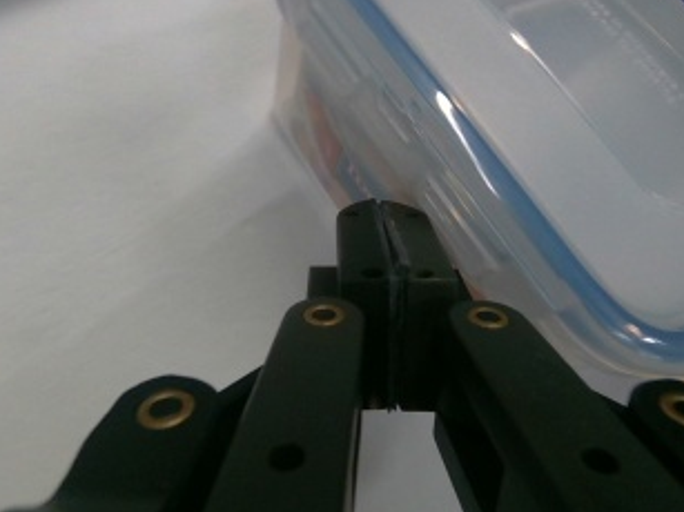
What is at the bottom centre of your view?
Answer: It is your own black gripper, with its two fingers closed together.
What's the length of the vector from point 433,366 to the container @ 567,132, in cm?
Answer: 14.0cm
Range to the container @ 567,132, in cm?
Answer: 18.5cm
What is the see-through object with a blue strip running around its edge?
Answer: It is a clear plastic container with a lid.
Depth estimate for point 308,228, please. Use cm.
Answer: 14.2cm
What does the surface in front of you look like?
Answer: It is a plain, smooth, white or light grey surface.
